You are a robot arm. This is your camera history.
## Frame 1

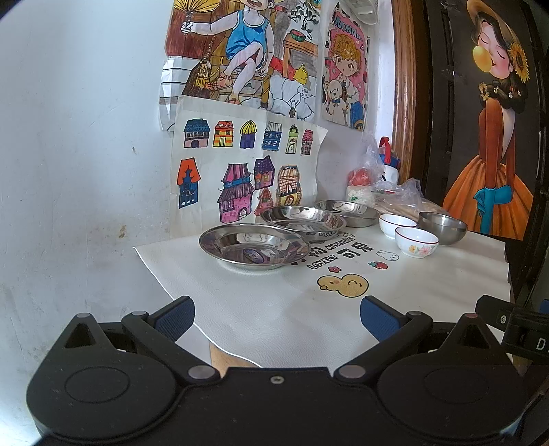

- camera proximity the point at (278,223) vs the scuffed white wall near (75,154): the scuffed white wall near (75,154)
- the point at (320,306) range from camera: 269 mm
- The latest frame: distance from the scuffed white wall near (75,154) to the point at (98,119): 56 mm
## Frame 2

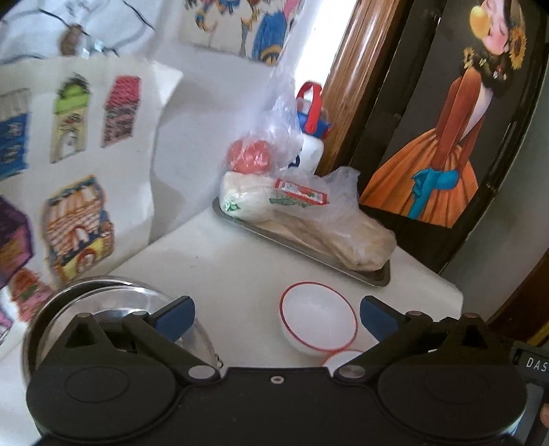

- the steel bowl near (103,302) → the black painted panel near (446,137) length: 994 mm
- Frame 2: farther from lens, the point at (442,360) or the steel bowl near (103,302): the steel bowl near (103,302)
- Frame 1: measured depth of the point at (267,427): 42 mm
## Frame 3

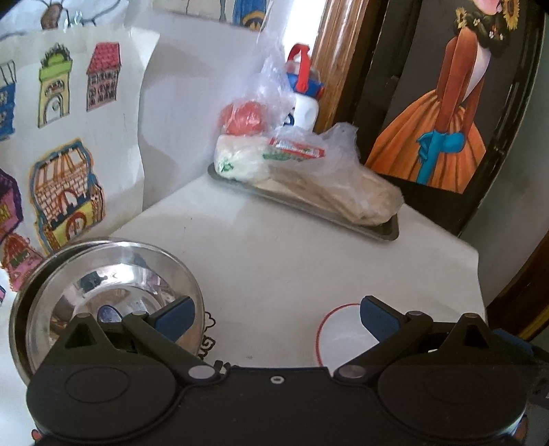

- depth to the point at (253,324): 217 mm
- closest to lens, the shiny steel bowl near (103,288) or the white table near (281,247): the shiny steel bowl
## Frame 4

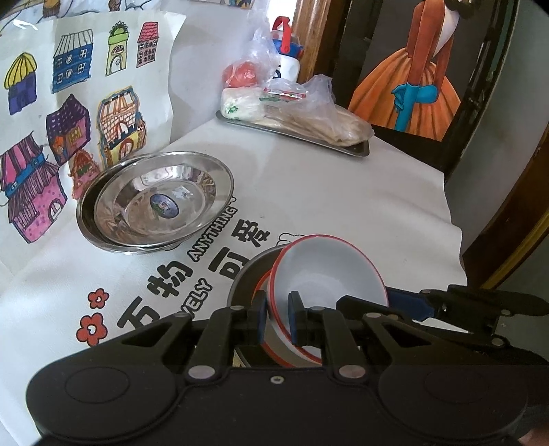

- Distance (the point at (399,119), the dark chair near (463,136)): 617 mm
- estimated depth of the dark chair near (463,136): 1107 mm
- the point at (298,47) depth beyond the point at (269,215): 156 mm
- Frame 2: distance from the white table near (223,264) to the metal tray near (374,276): 226 mm
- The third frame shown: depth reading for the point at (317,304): 248 mm
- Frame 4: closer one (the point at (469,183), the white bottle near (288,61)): the white bottle near (288,61)
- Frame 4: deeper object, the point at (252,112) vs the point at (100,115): the point at (252,112)
